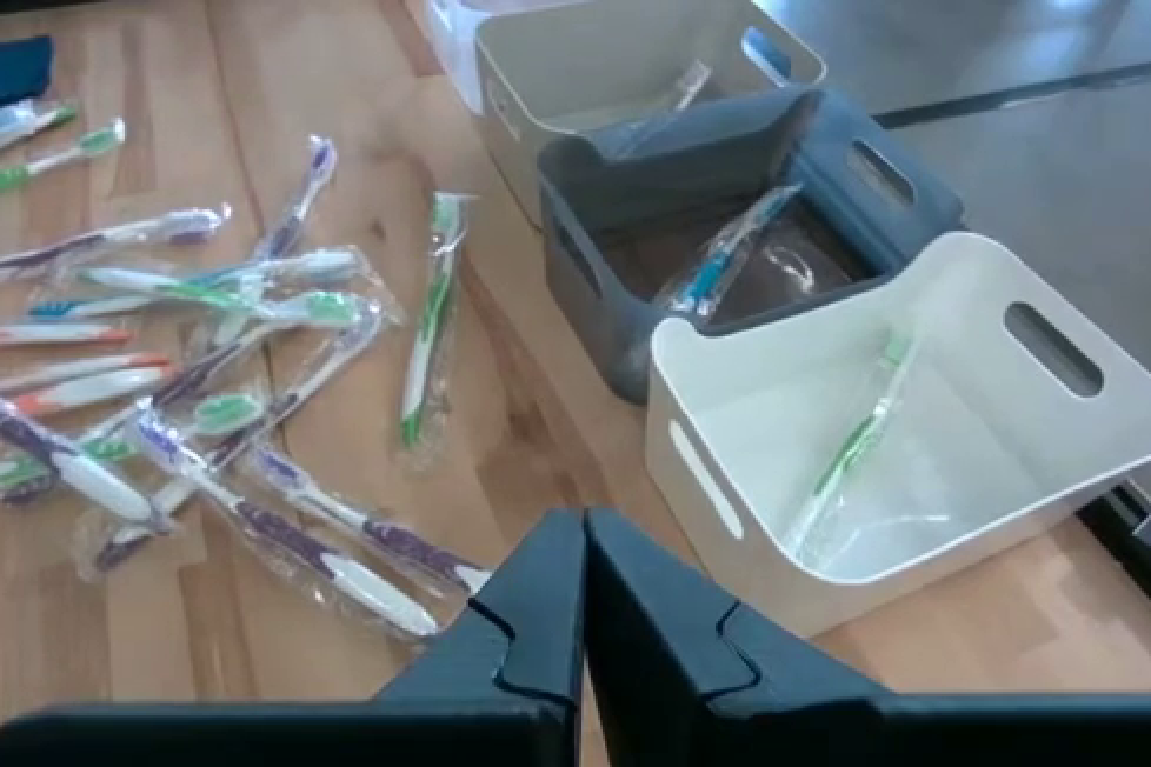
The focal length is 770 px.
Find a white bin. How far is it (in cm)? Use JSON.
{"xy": [1001, 450], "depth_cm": 38.8}
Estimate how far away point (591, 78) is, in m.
0.546
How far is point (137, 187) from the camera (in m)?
0.505
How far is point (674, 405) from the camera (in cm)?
31.9
